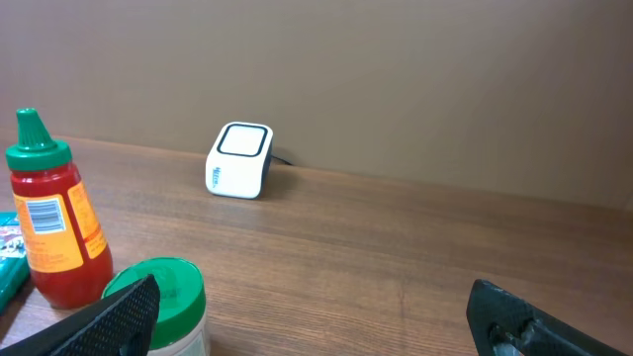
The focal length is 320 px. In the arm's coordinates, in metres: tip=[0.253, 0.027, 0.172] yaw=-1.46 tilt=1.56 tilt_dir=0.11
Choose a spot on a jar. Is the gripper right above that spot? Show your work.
Jar: at (181, 335)
Where the gripper would land: below the picture
Offset right in the picture ≈ -0.074 m
Offset up in the picture ≈ 0.069 m
Picture right, in the arm's axes = (cos(yaw), sin(yaw)) = (cos(-1.46), sin(-1.46)) = (0.111, -0.994)
Picture up, in the arm's axes = (-sin(yaw), cos(yaw)) = (0.994, 0.111)
Move = offset right · picture right + offset up · picture up = -0.074 · (0.111, -0.994) + 0.069 · (0.994, 0.111) = (0.060, 0.081) m
Goal = tip + move = (0.253, 0.027) + (0.060, 0.081) = (0.313, 0.108) m
Distance to move = √(0.060² + 0.081²) = 0.101 m
Lined up (within 0.02 m)? 0.101 ≥ 0.02, so no
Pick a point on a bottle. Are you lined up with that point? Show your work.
Bottle: at (69, 257)
Where the gripper would land: below the picture
Offset right in the picture ≈ -0.198 m
Offset up in the picture ≈ 0.145 m
Picture right, in the arm's axes = (cos(yaw), sin(yaw)) = (cos(-1.46), sin(-1.46)) = (0.111, -0.994)
Picture up, in the arm's axes = (-sin(yaw), cos(yaw)) = (0.994, 0.111)
Move = offset right · picture right + offset up · picture up = -0.198 · (0.111, -0.994) + 0.145 · (0.994, 0.111) = (0.122, 0.213) m
Goal = tip + move = (0.253, 0.027) + (0.122, 0.213) = (0.375, 0.240) m
Distance to move = √(0.122² + 0.213²) = 0.245 m
Lined up (within 0.02 m)? 0.245 ≥ 0.02, so no
